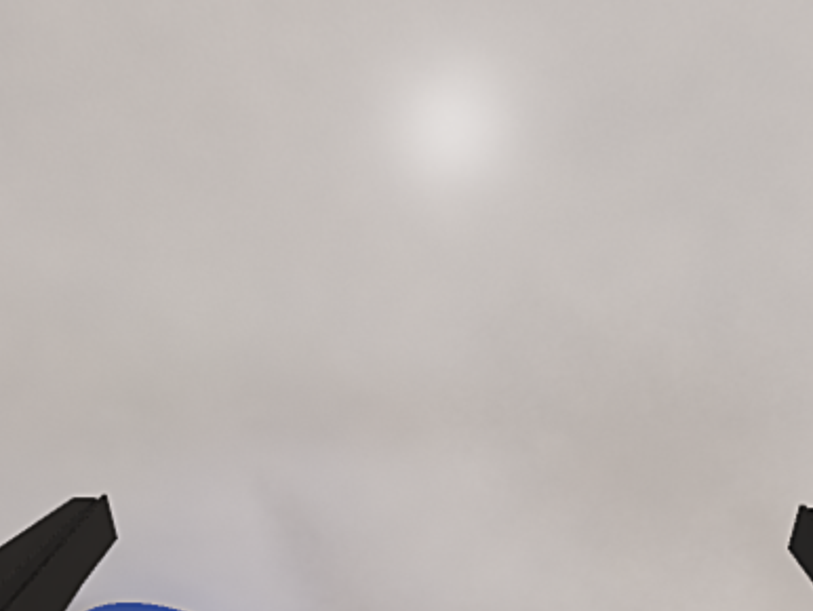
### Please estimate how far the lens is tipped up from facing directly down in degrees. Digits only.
29

